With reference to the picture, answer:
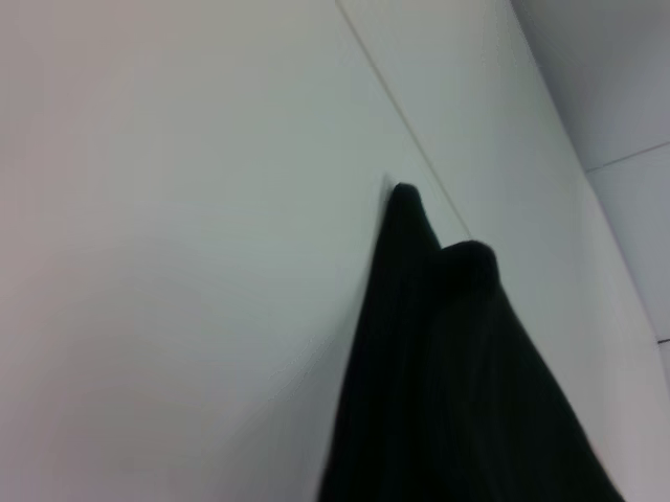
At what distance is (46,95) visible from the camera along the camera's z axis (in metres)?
0.15

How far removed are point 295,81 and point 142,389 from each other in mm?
156

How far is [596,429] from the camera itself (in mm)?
546

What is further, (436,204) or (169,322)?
(436,204)

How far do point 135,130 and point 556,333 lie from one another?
43.6 cm

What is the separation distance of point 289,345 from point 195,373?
45mm

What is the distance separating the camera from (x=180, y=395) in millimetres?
161

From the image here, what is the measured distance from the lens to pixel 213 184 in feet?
0.64

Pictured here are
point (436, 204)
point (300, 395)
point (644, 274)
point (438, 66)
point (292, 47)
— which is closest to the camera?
point (300, 395)

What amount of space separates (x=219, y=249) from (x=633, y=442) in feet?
2.08

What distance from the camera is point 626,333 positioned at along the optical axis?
0.86m

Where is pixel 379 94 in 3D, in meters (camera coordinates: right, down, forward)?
(0.028, -0.086, 0.341)

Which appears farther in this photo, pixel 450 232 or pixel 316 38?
pixel 450 232

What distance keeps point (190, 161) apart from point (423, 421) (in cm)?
13.2

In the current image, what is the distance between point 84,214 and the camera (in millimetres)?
151

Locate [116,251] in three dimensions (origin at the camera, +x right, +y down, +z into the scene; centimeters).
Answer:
(-5.1, -0.1, 15.6)

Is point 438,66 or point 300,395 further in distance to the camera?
point 438,66

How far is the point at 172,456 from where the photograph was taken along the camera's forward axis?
0.15 meters

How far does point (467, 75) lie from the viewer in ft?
1.70

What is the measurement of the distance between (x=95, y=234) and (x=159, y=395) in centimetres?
4.2

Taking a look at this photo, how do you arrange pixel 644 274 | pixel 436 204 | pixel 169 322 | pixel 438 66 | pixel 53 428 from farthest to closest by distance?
pixel 644 274
pixel 438 66
pixel 436 204
pixel 169 322
pixel 53 428

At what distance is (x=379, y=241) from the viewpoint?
28.7 cm

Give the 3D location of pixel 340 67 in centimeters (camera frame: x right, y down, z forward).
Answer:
(0.6, -9.0, 30.8)
